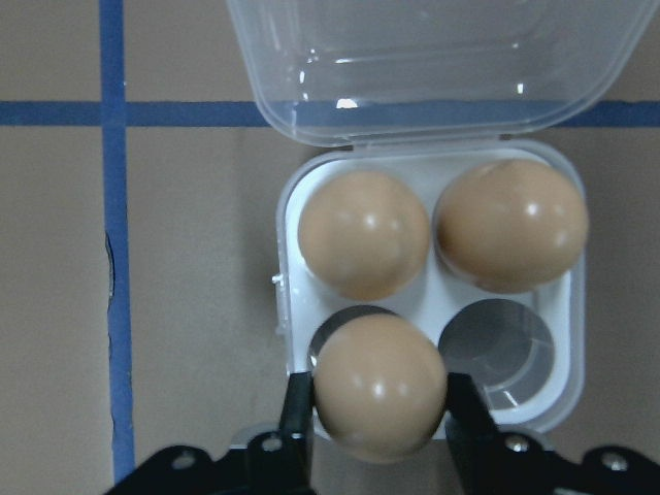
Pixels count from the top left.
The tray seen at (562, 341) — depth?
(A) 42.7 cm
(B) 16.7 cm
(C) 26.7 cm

(B) 16.7 cm

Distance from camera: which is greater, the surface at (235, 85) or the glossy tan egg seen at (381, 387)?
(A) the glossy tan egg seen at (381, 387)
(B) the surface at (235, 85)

(B) the surface at (235, 85)

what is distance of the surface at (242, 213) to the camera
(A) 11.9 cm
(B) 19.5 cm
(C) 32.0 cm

(B) 19.5 cm

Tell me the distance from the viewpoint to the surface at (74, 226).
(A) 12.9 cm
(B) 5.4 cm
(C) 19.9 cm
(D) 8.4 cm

(C) 19.9 cm

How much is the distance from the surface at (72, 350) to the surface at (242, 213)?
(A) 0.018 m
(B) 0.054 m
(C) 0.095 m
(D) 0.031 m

(C) 0.095 m

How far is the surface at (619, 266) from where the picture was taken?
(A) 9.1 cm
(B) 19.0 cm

(B) 19.0 cm

